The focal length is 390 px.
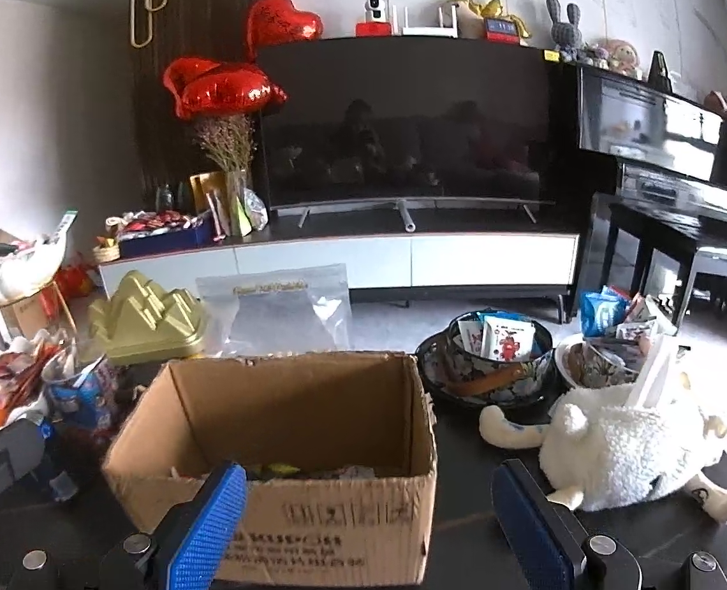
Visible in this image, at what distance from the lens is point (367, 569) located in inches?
9.70

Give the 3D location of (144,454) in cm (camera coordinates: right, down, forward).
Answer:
(-18.3, 12.5, 26.8)

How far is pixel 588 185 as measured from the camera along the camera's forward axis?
1.295 meters

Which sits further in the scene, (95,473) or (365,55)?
(365,55)

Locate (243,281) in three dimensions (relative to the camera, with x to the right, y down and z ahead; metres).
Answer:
(-0.152, -0.020, 0.485)

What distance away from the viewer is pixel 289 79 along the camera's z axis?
4.545 ft

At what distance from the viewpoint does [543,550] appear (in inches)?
2.68

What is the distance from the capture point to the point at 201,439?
374 millimetres

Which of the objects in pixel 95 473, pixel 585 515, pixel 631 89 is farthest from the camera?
pixel 631 89

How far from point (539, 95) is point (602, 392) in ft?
4.882

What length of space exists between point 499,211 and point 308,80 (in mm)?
964

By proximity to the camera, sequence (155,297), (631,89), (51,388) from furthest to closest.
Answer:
(631,89) > (155,297) > (51,388)

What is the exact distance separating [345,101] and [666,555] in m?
1.618

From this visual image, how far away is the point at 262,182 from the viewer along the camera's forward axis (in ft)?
5.082

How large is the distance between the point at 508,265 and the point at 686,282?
77.8 centimetres

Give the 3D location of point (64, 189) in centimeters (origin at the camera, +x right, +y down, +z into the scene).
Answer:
(-217.7, -87.6, 220.4)

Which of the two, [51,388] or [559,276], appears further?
[559,276]

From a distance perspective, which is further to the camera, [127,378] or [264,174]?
[264,174]

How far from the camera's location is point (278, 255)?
1.390 metres

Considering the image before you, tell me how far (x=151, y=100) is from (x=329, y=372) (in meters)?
1.759

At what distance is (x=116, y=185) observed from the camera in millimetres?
2523

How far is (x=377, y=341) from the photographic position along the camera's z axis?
1358mm

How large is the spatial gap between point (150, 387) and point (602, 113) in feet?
5.744
